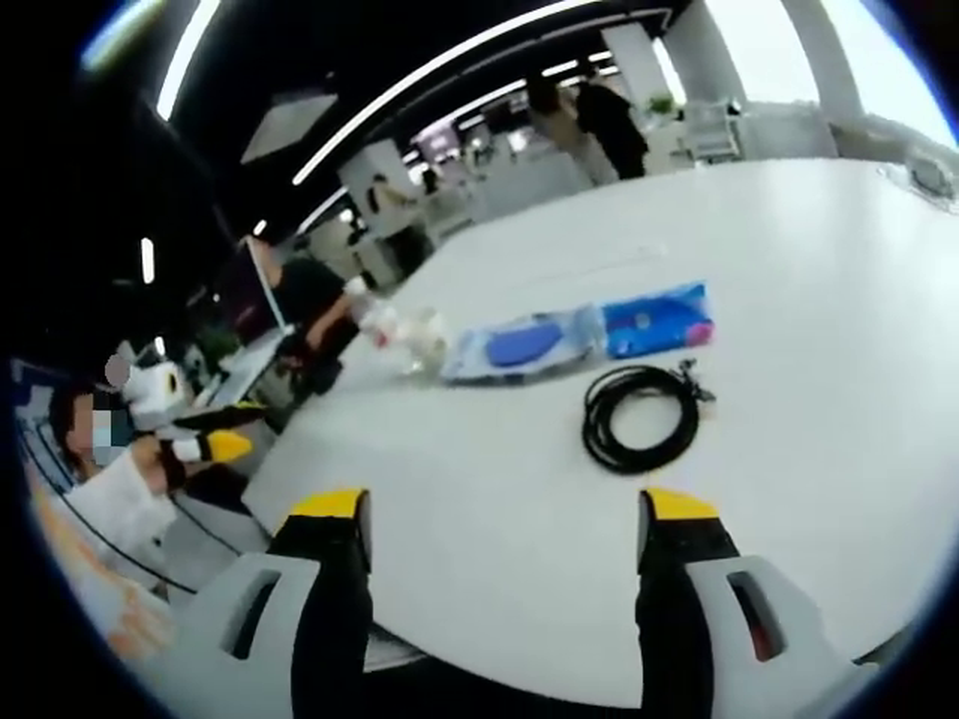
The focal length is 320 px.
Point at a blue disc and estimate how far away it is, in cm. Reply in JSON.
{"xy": [514, 348], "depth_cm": 42.1}
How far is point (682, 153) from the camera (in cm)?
229.5
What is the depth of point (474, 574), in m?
0.21
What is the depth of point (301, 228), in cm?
402.5
